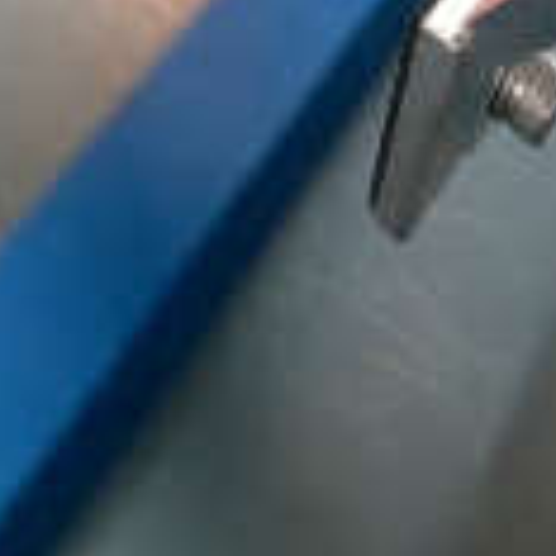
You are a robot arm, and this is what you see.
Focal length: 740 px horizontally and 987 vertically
The actual distance between pixel x=111, y=368 and pixel x=206, y=87 is close to 6.2 centimeters.
In this image, the depth of pixel x=111, y=368 is roughly 16.2 centimeters.
In this image, the depth of pixel x=297, y=506 is roughly 19.0 centimeters.
The range from the camera to pixel x=297, y=534 is 18.8 centimeters.
In this image, the depth of pixel x=368, y=411 is roughly 20.1 centimeters.
